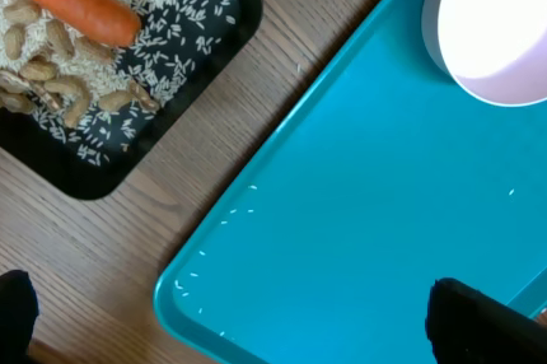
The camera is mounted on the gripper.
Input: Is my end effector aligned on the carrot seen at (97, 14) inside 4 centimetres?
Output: No.
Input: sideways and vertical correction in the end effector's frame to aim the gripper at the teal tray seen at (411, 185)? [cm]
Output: 14.7 centimetres right / 10.4 centimetres down.
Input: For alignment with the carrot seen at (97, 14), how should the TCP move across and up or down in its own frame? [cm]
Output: 8.4 centimetres left / 3.3 centimetres up.
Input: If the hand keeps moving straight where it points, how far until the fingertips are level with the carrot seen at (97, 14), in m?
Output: About 0.196 metres.
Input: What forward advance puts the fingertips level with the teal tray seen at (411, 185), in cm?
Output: About 22.0 centimetres.
